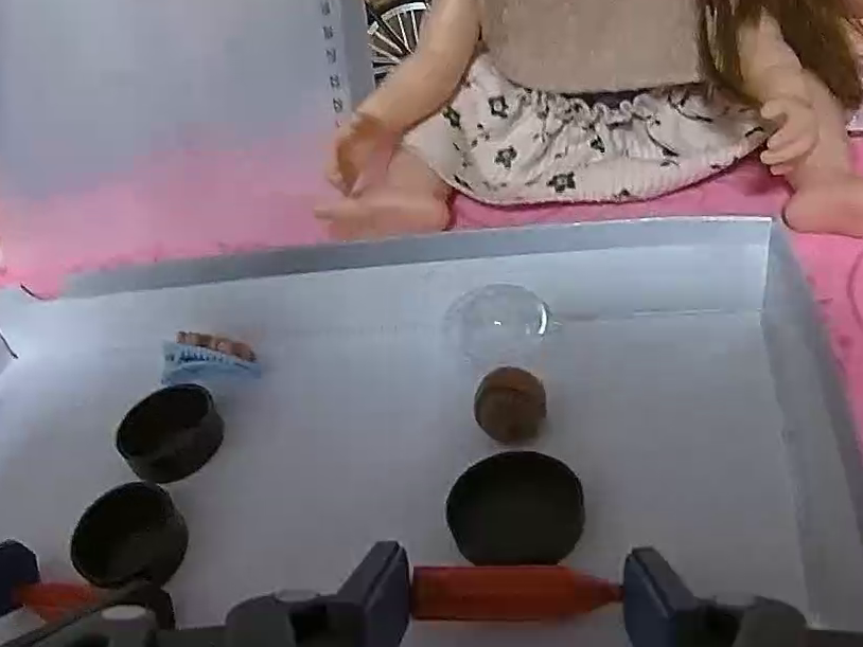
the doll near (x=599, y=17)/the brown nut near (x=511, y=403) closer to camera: brown nut
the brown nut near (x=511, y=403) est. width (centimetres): 1.9
